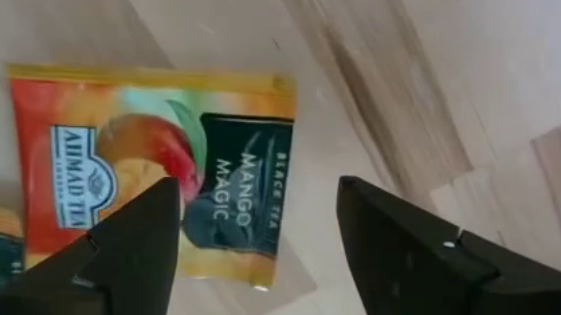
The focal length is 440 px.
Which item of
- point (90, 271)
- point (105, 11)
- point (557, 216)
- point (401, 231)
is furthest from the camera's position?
point (557, 216)

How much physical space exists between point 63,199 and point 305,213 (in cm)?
7.0

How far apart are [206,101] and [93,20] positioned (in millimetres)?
35

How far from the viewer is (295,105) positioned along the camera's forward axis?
0.12m

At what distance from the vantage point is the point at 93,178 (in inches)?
4.56

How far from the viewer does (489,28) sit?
0.385 ft

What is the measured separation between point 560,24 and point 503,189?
4.8cm

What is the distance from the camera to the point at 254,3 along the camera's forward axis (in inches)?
4.18

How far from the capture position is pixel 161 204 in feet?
0.28

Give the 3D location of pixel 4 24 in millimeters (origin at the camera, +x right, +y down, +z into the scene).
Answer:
(-71, -34, 101)

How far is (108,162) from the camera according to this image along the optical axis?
0.12m

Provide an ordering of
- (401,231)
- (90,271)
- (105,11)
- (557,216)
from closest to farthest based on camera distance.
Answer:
(90,271)
(401,231)
(105,11)
(557,216)

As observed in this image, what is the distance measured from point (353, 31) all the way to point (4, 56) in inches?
3.58

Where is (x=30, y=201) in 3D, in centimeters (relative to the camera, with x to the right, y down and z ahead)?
(-7.2, 1.3, 11.8)

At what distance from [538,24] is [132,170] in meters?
0.11

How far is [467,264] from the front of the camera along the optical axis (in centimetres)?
6.9

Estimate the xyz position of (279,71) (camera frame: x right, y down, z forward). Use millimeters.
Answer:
(0, -23, 114)

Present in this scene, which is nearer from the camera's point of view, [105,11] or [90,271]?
[90,271]

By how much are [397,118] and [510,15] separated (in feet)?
0.12

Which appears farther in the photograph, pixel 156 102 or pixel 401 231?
pixel 156 102

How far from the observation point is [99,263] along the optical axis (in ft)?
0.20

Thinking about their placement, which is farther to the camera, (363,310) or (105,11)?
(363,310)

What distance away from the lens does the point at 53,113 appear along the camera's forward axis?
10.9 cm
